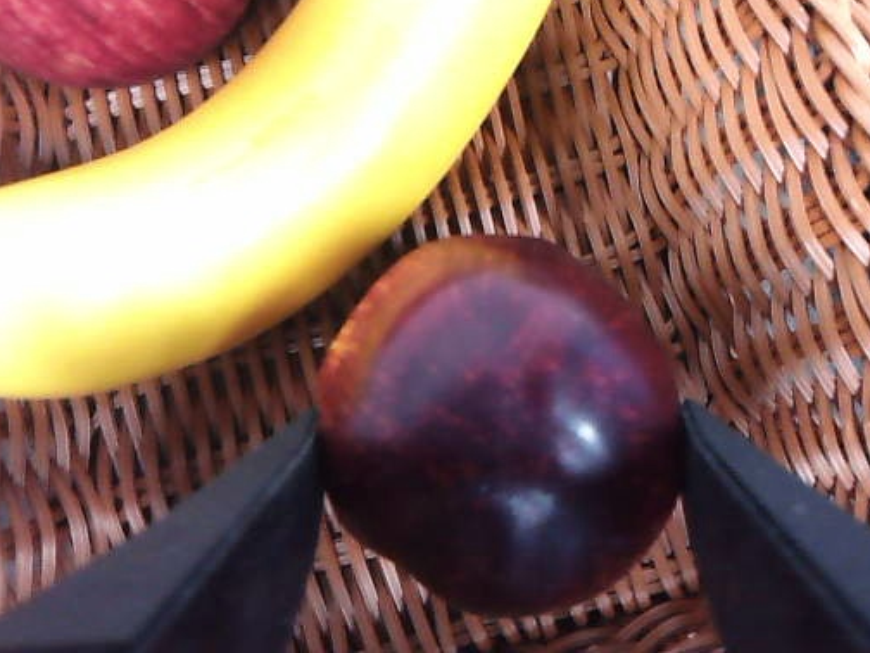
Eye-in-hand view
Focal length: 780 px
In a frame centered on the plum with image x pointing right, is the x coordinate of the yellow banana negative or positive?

negative

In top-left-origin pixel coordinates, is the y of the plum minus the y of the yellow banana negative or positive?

positive

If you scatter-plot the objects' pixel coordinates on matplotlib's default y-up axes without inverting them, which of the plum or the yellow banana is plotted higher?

the plum

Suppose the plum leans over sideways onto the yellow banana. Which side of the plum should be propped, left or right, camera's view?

left

